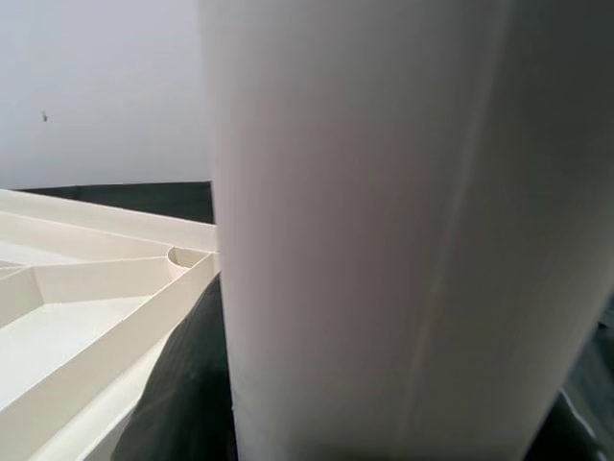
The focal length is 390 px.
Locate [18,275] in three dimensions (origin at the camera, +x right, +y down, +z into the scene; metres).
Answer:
(-0.225, 0.039, 0.296)

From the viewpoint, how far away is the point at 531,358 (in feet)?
0.18

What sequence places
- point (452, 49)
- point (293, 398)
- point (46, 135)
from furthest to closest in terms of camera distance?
1. point (46, 135)
2. point (293, 398)
3. point (452, 49)

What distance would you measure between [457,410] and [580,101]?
0.145ft

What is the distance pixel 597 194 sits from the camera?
0.04 metres

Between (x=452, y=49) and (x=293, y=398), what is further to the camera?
(x=293, y=398)

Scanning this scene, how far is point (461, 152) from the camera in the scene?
0.137 ft

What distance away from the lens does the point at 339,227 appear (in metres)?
0.05

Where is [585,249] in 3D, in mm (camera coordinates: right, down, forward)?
(34, 3, 48)

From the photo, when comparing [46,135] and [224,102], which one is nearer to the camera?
[224,102]

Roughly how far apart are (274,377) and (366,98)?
4.3 centimetres

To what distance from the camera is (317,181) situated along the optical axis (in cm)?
4.7

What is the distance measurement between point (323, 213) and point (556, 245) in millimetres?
28

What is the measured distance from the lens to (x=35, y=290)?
30.3cm

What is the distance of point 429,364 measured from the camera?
53 mm

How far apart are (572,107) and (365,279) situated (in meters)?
0.03

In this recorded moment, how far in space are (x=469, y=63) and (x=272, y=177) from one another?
0.03 meters

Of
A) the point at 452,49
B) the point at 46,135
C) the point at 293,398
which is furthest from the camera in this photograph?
the point at 46,135

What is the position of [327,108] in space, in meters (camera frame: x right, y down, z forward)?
(0.002, -0.013, 0.044)

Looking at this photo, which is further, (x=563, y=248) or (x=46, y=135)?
(x=46, y=135)

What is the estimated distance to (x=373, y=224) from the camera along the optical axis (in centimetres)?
4.6

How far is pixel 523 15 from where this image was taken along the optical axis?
3.7cm

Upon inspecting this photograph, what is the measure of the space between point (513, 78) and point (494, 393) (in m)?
0.04
